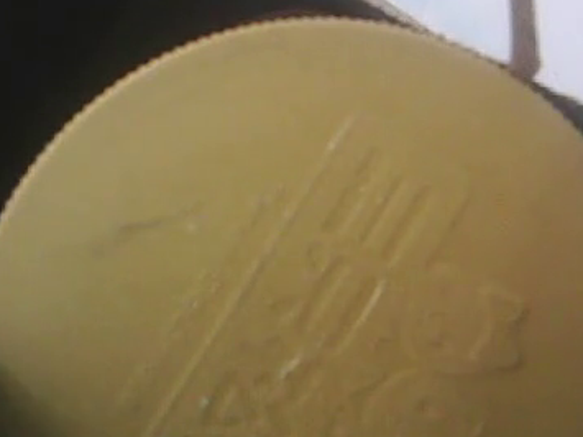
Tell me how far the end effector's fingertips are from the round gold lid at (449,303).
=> The round gold lid at (449,303) is located 1.9 in from the end effector's fingertips.
